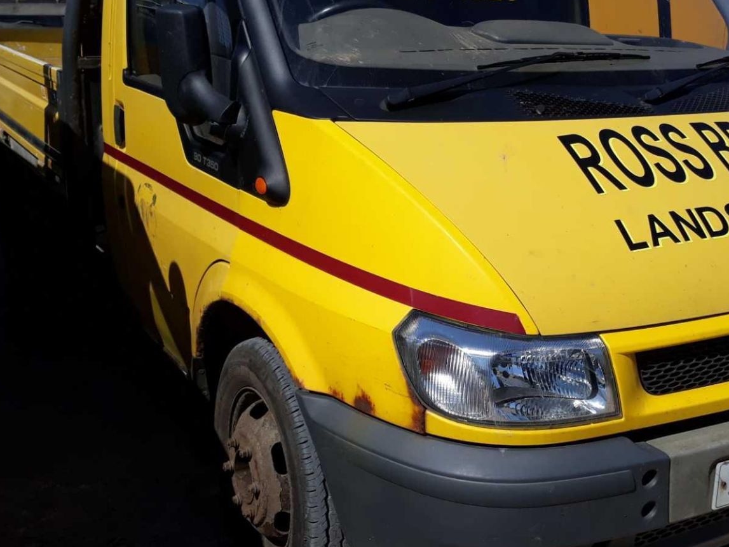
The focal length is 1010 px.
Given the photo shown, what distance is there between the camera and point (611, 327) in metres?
2.30

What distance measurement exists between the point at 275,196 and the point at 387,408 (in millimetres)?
694

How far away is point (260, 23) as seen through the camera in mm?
2809

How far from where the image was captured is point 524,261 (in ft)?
7.57

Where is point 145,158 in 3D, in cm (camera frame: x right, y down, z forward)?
(-76, -40, 361)

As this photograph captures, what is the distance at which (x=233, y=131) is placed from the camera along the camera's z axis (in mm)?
2849

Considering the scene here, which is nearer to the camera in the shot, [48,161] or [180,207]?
[180,207]

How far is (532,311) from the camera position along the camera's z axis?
226 centimetres

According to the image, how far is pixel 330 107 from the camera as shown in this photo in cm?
263

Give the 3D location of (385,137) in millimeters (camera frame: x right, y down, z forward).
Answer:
(53, -340, 2524)

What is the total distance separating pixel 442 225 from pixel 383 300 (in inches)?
8.7

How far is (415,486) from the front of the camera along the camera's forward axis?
7.52 ft

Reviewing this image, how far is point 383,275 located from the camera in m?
2.37

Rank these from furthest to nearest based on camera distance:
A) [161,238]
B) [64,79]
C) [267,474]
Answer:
[64,79] > [161,238] > [267,474]

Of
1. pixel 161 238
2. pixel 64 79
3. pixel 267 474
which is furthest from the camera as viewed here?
pixel 64 79

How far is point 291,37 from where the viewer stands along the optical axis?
2819 mm

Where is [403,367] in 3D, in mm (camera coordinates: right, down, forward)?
(90, 211, 2292)

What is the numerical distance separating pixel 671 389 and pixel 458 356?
56cm

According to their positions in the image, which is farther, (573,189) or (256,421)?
(256,421)

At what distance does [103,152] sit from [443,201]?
7.09ft

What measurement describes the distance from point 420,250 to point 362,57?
0.74 meters

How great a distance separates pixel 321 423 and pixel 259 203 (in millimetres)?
665
